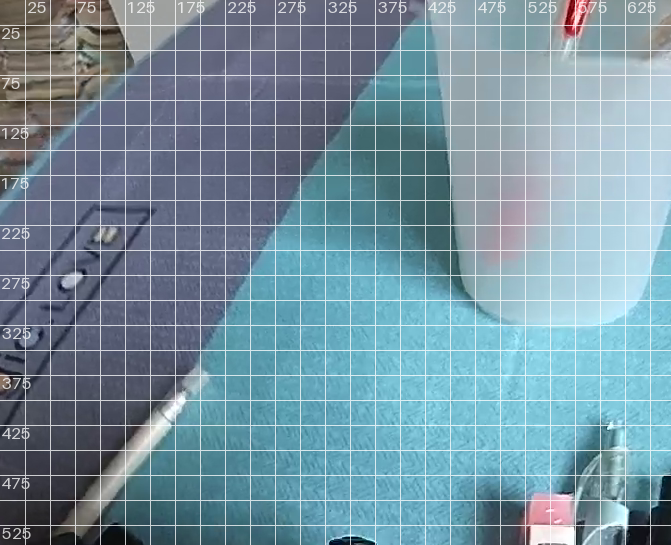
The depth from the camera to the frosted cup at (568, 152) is 140 mm.
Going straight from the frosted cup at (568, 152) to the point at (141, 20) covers 796 mm.
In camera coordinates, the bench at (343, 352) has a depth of 198 mm.
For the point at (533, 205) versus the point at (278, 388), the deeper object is the point at (278, 388).
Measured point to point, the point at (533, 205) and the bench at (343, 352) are 78 mm apart.
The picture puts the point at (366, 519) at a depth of 156 mm.
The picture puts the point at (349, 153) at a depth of 273 mm.
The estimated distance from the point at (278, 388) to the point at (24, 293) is 138 mm.
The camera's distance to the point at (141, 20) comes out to 789 mm.
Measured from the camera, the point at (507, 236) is 170 mm away.
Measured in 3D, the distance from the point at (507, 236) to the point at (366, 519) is 88 mm.
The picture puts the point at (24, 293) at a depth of 251 mm.
